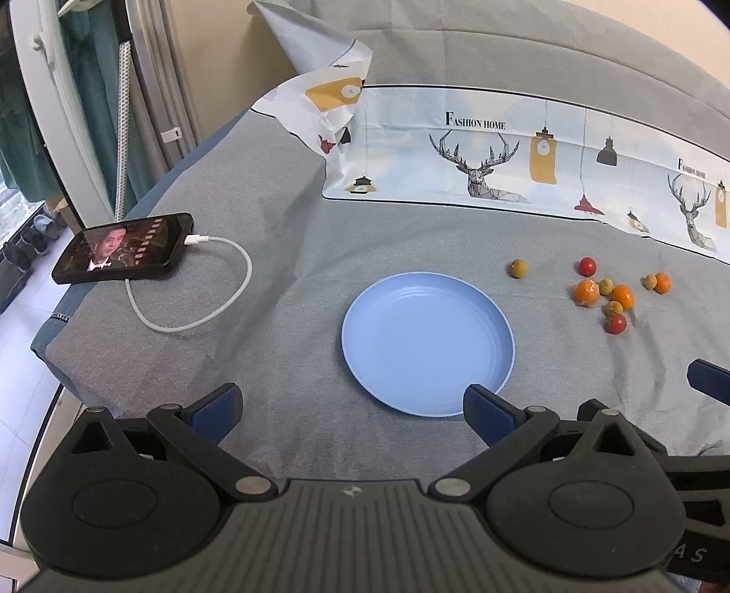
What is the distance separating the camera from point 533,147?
587 millimetres

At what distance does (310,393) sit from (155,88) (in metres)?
0.75

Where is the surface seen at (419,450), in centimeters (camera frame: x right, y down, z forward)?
(6.3, 14.3, 30.8)

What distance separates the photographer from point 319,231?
0.53m

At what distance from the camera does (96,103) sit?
54.3 centimetres

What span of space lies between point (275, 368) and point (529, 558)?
35.4 cm

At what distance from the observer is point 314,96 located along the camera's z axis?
21.13 inches

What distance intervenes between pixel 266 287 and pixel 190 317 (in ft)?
0.41

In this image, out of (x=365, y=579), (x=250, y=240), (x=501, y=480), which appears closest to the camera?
(x=365, y=579)

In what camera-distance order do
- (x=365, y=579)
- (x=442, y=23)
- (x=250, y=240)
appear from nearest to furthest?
(x=365, y=579) < (x=250, y=240) < (x=442, y=23)

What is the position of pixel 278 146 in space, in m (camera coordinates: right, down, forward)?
(-0.113, -0.231, 0.449)

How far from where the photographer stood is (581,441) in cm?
6.9

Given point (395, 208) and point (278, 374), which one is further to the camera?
point (395, 208)

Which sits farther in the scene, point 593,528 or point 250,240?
point 250,240

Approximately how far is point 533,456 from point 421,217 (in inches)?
20.48

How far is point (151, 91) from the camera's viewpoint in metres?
0.56

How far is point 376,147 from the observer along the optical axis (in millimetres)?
656

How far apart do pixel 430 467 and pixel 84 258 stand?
397 millimetres

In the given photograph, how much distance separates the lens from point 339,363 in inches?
14.74

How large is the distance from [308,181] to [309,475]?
1.272 feet

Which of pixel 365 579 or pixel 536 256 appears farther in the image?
pixel 536 256

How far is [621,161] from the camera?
1.758ft

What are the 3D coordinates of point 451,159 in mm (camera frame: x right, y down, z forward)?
(201, -304, 646)
